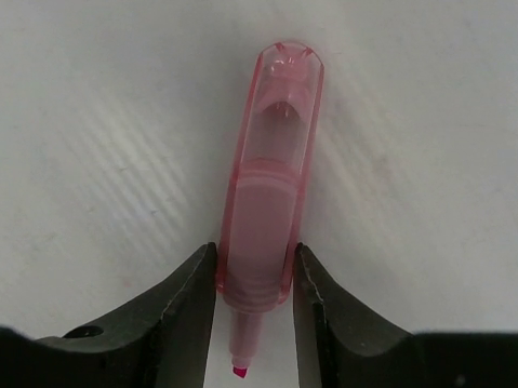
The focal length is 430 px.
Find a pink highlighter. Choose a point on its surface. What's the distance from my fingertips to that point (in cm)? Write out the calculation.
Where the fingertips would meet: at (254, 254), depth ≈ 14.9 cm
Pink highlighter: at (267, 174), depth ≈ 13.5 cm
Ahead = object depth - fingertip depth = 13.5 - 14.9 = -1.4 cm
Right of the fingertips ≈ 0.5 cm
Down from the fingertips ≈ -2.7 cm
Distance = √(ahead² + right² + down²) = √((-1.4)² + 0.5² + (-2.7)²) = 3.1 cm
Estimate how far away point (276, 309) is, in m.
0.159
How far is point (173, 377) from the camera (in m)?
0.080
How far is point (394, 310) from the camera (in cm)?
16.1
